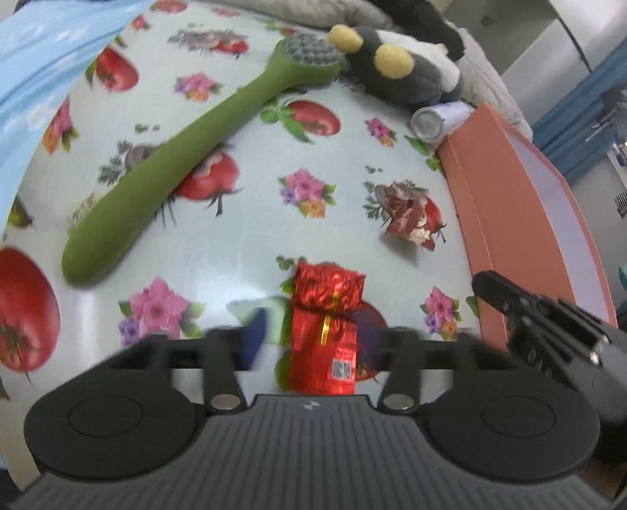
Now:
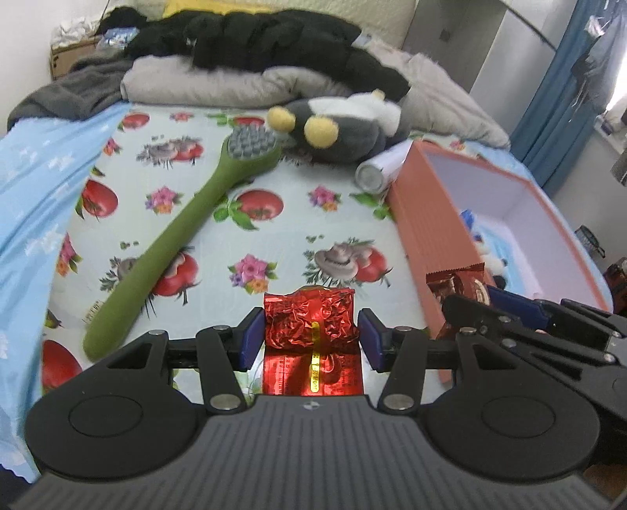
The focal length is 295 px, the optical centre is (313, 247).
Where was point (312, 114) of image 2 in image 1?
[383, 42]
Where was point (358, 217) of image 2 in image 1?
[413, 161]
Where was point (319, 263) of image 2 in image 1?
[379, 199]
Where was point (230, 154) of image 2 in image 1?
[287, 56]
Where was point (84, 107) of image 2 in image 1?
out of view
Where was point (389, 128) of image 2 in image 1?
[448, 84]
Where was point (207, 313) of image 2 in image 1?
[249, 230]
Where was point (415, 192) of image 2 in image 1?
[478, 152]
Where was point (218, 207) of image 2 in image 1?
[266, 108]
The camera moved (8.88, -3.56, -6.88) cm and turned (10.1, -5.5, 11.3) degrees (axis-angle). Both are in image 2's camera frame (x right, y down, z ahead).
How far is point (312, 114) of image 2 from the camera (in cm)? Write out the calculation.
Same point in image 1: (383, 42)
Lens distortion: too large to triangulate
Depth ≈ 49.2 cm
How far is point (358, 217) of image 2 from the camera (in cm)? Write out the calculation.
Same point in image 1: (413, 161)
Lens distortion: too large to triangulate
Depth ≈ 46.3 cm
